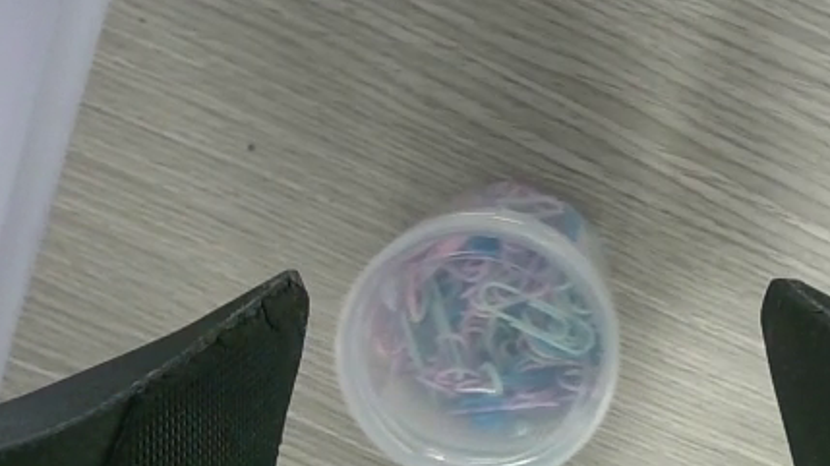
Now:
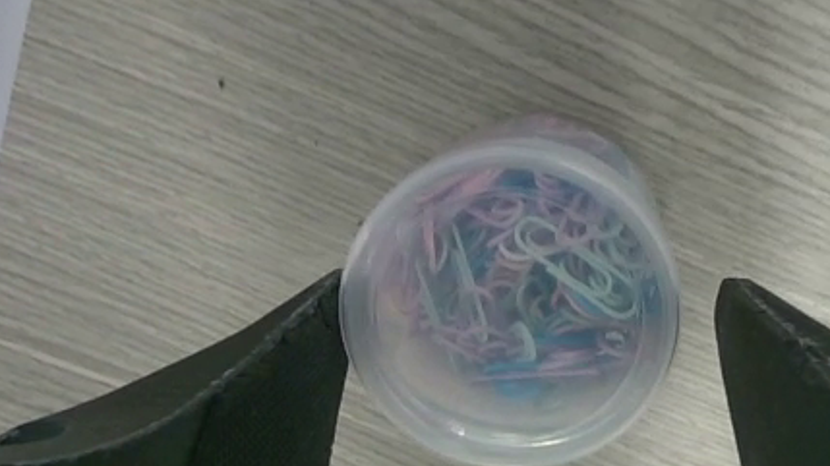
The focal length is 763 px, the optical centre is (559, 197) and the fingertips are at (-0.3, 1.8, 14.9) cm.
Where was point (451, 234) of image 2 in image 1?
[431, 288]
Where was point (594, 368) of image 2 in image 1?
[554, 400]
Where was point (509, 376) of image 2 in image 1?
[482, 409]
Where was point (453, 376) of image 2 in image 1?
[434, 409]
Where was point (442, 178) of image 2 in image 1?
[421, 242]
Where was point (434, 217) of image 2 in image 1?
[415, 274]
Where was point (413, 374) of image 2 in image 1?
[399, 408]
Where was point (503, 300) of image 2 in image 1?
[476, 344]
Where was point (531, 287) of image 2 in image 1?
[499, 332]
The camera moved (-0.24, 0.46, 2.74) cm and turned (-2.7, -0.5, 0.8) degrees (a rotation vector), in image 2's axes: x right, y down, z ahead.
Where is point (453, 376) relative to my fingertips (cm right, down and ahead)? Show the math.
Match in image 1: (434, 409)
Lens distortion: small
With the camera's turn undone = (434, 409) rotated by (2.7, 0.5, -0.8) degrees = (445, 372)
Parallax in x = 445 - 453 = -8 px, too small to triangulate
Estimated depth ~ 14.0 cm
Right of the camera = (x - centre x) * depth / focal length = (453 - 559) * 14.0 / 763 = -1.9 cm
Down from the camera = (y - centre y) * depth / focal length = (376 - 197) * 14.0 / 763 = 3.3 cm
From the fingertips = (right, down, depth) - fingertips = (-1.9, 3.3, 14.0) - (-0.3, 1.8, 14.9) = (-1.6, 1.5, -0.9) cm
Between the fingers? yes
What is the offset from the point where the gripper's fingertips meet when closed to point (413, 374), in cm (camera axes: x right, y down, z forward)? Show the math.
Match in image 1: (399, 408)
Lens distortion: too large to triangulate
Estimated depth ~ 14.0 cm
Right of the camera = (x - centre x) * depth / focal length = (413 - 559) * 14.0 / 763 = -2.7 cm
Down from the camera = (y - centre y) * depth / focal length = (374 - 197) * 14.0 / 763 = 3.2 cm
From the fingertips = (right, down, depth) - fingertips = (-2.7, 3.2, 14.0) - (-0.3, 1.8, 14.9) = (-2.4, 1.4, -0.9) cm
Between the fingers? maybe
